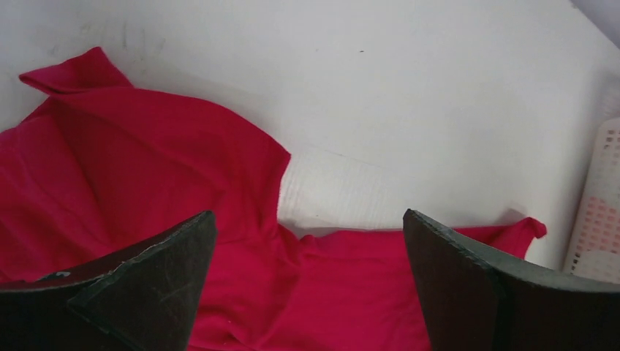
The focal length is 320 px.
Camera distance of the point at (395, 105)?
30.0 cm

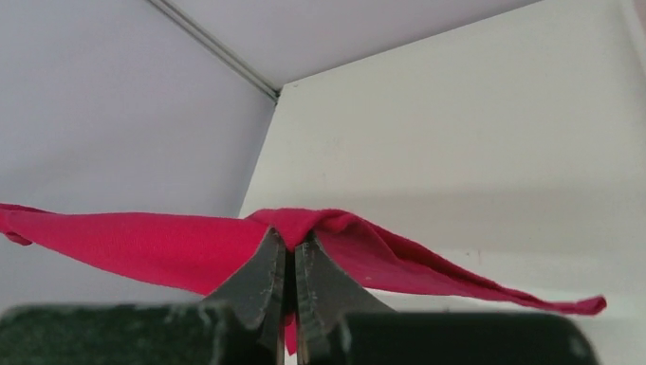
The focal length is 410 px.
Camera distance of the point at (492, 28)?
77.6 cm

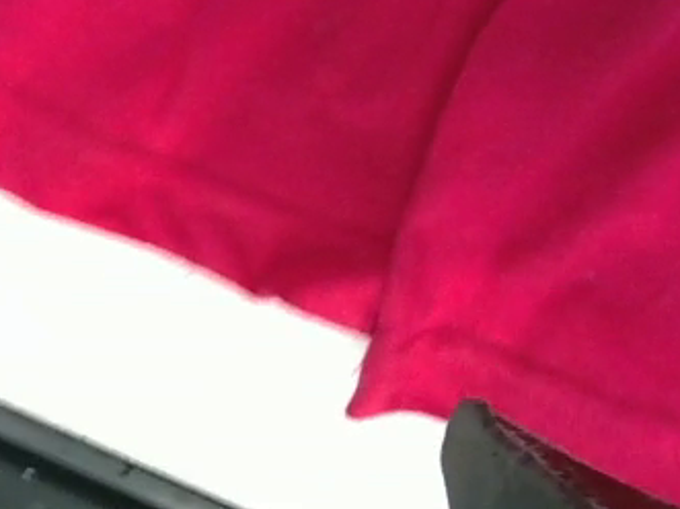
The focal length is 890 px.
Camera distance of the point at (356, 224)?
18.9 cm

